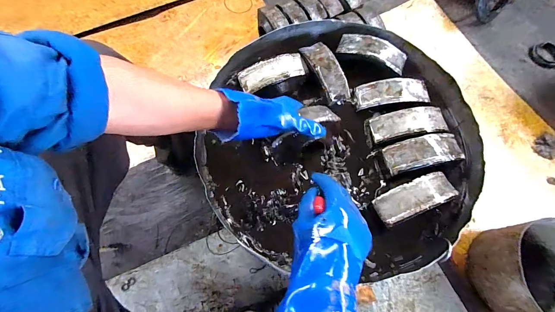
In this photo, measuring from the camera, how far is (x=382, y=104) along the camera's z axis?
572 mm

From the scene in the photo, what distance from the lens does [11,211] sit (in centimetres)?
22.7

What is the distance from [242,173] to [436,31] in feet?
3.639

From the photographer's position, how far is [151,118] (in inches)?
14.35

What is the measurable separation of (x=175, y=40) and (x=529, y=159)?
4.714ft

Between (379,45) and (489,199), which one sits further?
(489,199)

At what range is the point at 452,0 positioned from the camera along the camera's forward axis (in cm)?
119.8

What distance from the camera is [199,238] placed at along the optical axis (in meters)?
0.821

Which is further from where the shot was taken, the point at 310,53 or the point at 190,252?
the point at 190,252

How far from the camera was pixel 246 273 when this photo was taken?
0.790m

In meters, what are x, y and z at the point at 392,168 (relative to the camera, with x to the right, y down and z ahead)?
(0.229, 0.025, 0.531)

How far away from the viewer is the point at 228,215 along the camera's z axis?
1.764 ft

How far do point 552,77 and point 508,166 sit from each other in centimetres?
45.2

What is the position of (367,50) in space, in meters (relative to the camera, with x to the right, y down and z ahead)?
(0.206, -0.240, 0.607)

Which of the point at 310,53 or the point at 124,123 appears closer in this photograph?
the point at 124,123

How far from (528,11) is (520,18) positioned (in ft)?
0.213

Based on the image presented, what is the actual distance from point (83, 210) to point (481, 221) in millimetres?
1103

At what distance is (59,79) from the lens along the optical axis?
0.844ft

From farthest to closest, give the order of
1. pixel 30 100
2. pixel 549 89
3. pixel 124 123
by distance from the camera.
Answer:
1. pixel 549 89
2. pixel 124 123
3. pixel 30 100

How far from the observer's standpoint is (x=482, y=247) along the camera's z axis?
0.804 metres

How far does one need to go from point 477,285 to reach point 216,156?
2.774ft

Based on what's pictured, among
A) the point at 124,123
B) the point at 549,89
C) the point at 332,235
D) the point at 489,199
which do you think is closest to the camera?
the point at 332,235

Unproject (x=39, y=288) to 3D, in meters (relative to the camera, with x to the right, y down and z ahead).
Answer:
(-0.213, 0.119, 0.238)
